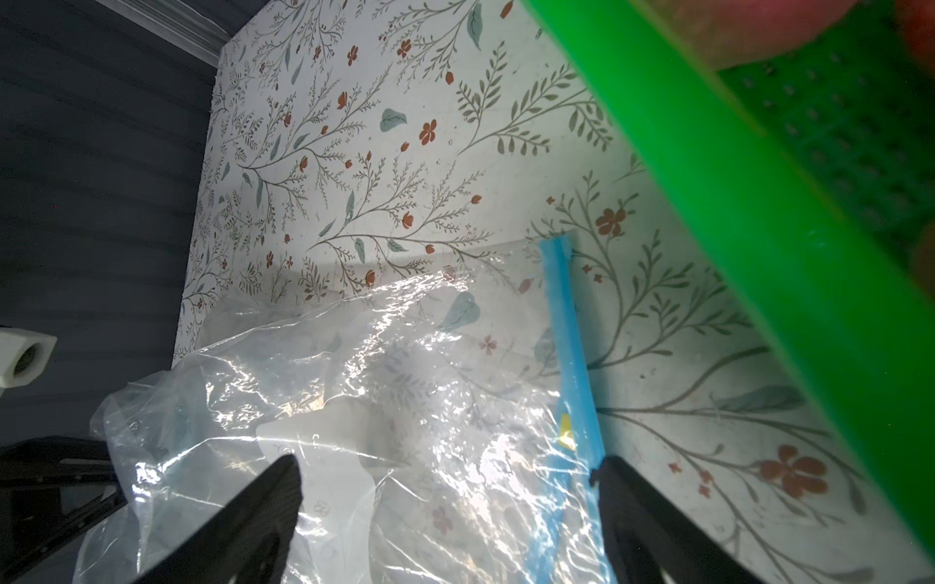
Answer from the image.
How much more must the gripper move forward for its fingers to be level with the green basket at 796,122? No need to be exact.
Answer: In the gripper's forward direction, the gap from the tips to the green basket at 796,122 measures 7 centimetres.
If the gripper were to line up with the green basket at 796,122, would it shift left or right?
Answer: Relative to my fingers, the green basket at 796,122 is on my right.
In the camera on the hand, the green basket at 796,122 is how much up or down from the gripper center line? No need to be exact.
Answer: Measured in the wrist cam image, the green basket at 796,122's vertical distance from the end effector's aim line is 8 centimetres up.
